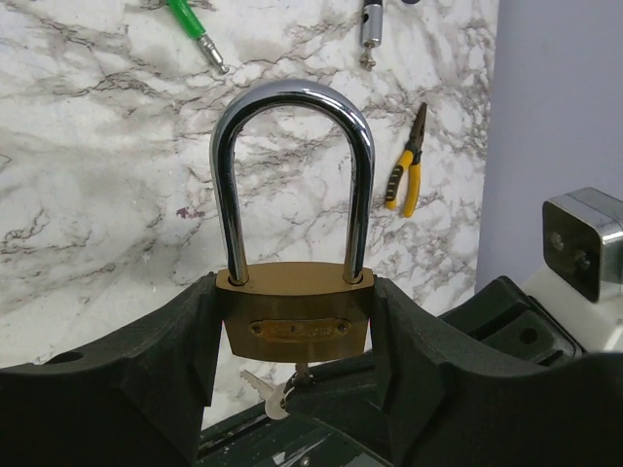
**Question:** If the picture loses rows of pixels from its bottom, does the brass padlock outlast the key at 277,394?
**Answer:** yes

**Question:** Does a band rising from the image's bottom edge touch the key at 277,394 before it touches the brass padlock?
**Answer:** yes

